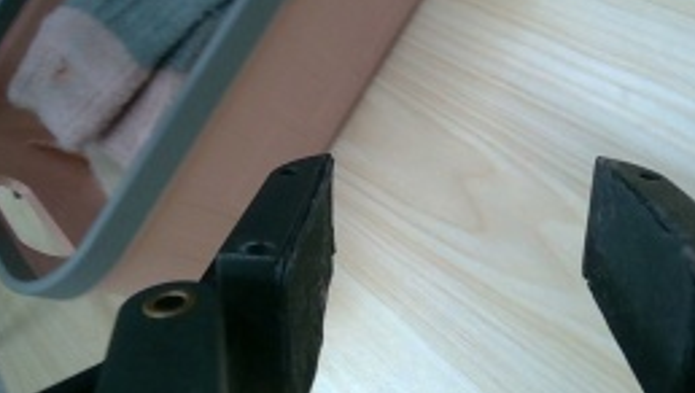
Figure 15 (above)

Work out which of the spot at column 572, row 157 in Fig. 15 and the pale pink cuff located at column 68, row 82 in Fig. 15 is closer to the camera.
spot at column 572, row 157 in Fig. 15

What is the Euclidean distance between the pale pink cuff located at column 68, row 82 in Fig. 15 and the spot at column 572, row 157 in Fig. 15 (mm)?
216

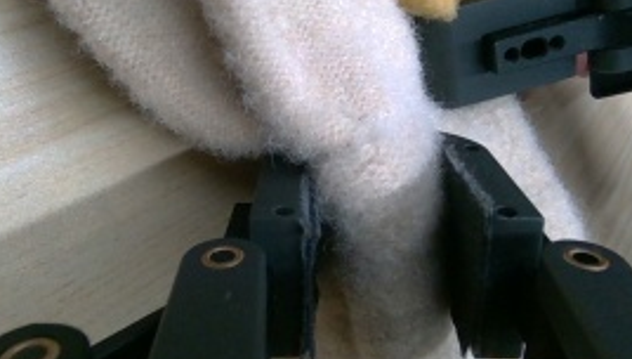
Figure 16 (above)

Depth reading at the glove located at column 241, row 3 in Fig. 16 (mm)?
74

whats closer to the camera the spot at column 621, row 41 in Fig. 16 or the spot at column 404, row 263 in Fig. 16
spot at column 404, row 263 in Fig. 16

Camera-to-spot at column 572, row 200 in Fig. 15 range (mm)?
210

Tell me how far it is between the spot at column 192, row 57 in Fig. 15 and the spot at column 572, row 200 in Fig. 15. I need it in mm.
172

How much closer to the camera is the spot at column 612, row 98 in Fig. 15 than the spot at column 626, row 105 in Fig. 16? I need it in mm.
37

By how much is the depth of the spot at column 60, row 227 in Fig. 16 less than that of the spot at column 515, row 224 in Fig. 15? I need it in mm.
132

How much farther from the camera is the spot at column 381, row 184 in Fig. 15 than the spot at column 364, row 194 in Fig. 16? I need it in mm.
178

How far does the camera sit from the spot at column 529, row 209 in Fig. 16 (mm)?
75

